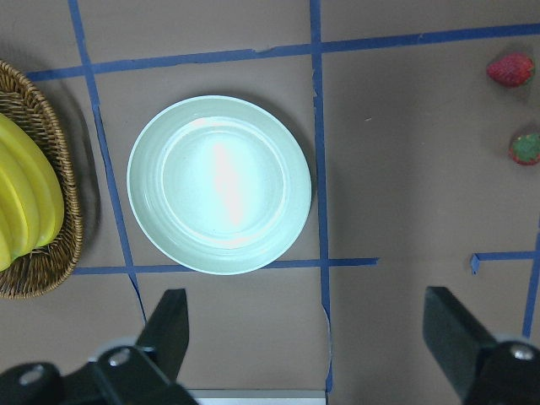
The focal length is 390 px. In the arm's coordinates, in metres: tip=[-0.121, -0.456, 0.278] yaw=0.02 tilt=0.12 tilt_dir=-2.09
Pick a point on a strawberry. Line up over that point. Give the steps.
Strawberry: pixel (512, 71)
Going straight down, the gripper lands at: (309, 158)
Gap right in the image ≈ 0.184 m
Gap up in the image ≈ 0.086 m
Image right, in the arm's axes = (cos(yaw), sin(yaw)) = (cos(0.02), sin(0.02)) = (1.000, 0.020)
Image up, in the arm's axes = (-sin(yaw), cos(yaw)) = (-0.020, 1.000)
Move = gap right × image right + gap up × image up = 0.184 × (1.000, 0.020) + 0.086 × (-0.020, 1.000) = (0.182, 0.090) m
New position = tip + move = (-0.121, -0.456) + (0.182, 0.090) = (0.061, -0.366) m
Length of the move = √(0.182² + 0.090²) = 0.203 m
Lined up to begin with (within 0.02 m)? 0.203 ≥ 0.02, so no
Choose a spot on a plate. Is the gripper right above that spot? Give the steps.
Plate: pixel (220, 181)
Going straight down, the gripper lands at: (309, 158)
Gap right in the image ≈ -0.097 m
Gap up in the image ≈ -0.024 m
Image right, in the arm's axes = (cos(yaw), sin(yaw)) = (cos(0.02), sin(0.02)) = (1.000, 0.020)
Image up, in the arm's axes = (-sin(yaw), cos(yaw)) = (-0.020, 1.000)
Move = gap right × image right + gap up × image up = -0.097 × (1.000, 0.020) + (-0.024) × (-0.020, 1.000) = (-0.097, -0.026) m
New position = tip + move = (-0.121, -0.456) + (-0.097, -0.026) = (-0.218, -0.482) m
Length of the move = √((-0.097)² + (-0.026)²) = 0.100 m
Lined up (within 0.02 m)? 0.100 ≥ 0.02, so no
